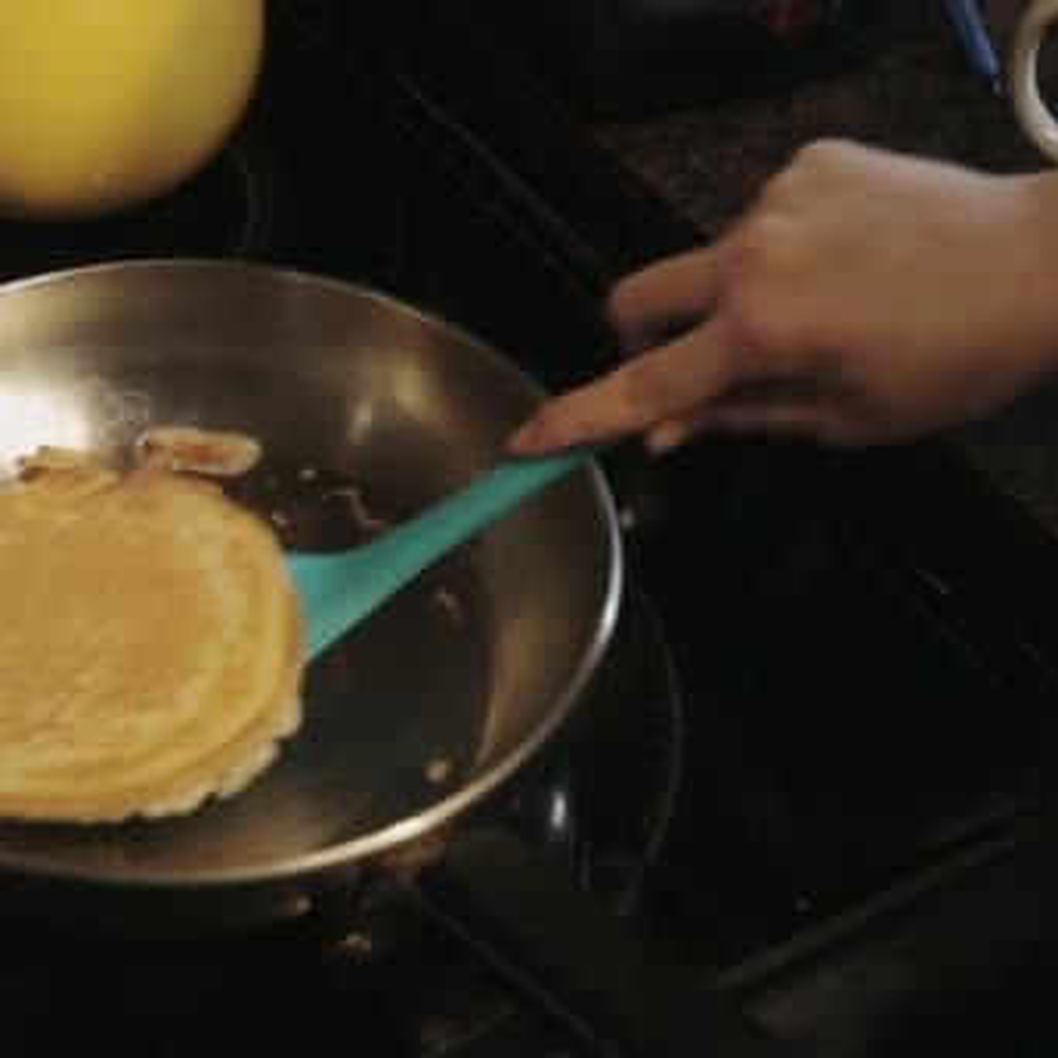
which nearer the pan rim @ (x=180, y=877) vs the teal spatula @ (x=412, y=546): The pan rim
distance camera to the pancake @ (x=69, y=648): 884 mm
